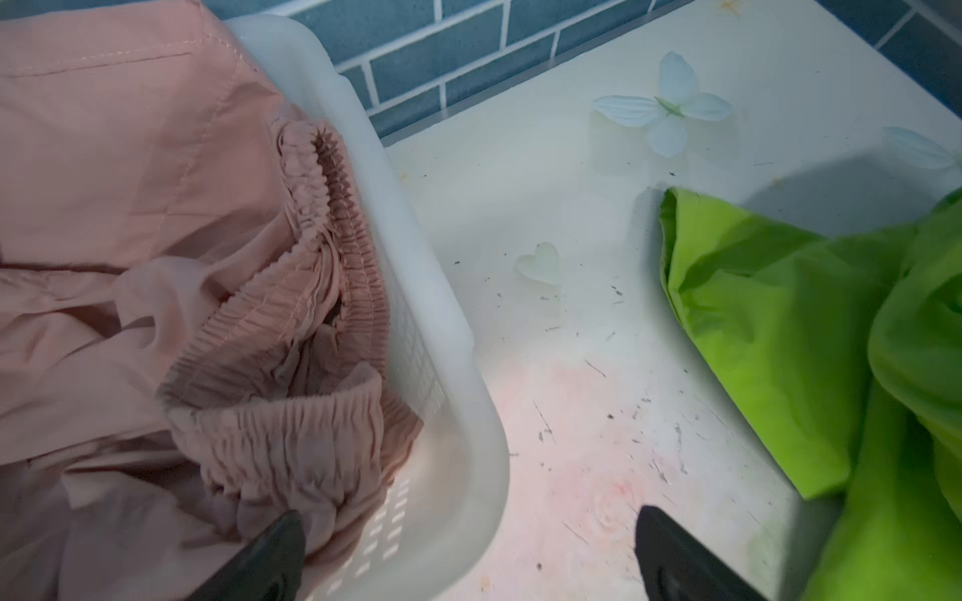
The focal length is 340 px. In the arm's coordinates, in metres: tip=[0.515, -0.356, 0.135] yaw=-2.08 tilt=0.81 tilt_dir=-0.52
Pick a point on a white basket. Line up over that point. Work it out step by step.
White basket: at (453, 364)
Spot straight below the gripper: (464, 511)
Error right in the image: about -0.003 m
Error up in the image: about 0.047 m
Image right, in the arm's axes = (cos(yaw), sin(yaw)) = (cos(-2.08), sin(-2.08)) = (-0.487, -0.873)
Image up, in the arm's axes = (-sin(yaw), cos(yaw)) = (0.873, -0.487)
Move = error right * image right + error up * image up = -0.003 * (-0.487, -0.873) + 0.047 * (0.873, -0.487) = (0.042, -0.020) m
Target = tip + move = (0.515, -0.356) + (0.042, -0.020) = (0.557, -0.376) m
Distance to move = sqrt(0.042^2 + (-0.020)^2) = 0.047 m
Already lined up (within 0.02 m)? 0.047 >= 0.02, so no
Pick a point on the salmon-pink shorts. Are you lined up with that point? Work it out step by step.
Salmon-pink shorts: at (130, 208)
Spot straight below the gripper: (464, 511)
Error right in the image: about -0.191 m
Error up in the image: about 0.145 m
Image right, in the arm's axes = (cos(yaw), sin(yaw)) = (cos(-2.08), sin(-2.08)) = (-0.487, -0.873)
Image up, in the arm's axes = (-sin(yaw), cos(yaw)) = (0.873, -0.487)
Move = error right * image right + error up * image up = -0.191 * (-0.487, -0.873) + 0.145 * (0.873, -0.487) = (0.220, 0.096) m
Target = tip + move = (0.515, -0.356) + (0.220, 0.096) = (0.735, -0.260) m
Distance to move = sqrt(0.220^2 + 0.096^2) = 0.240 m
Lined up (within 0.02 m)? 0.240 >= 0.02, so no
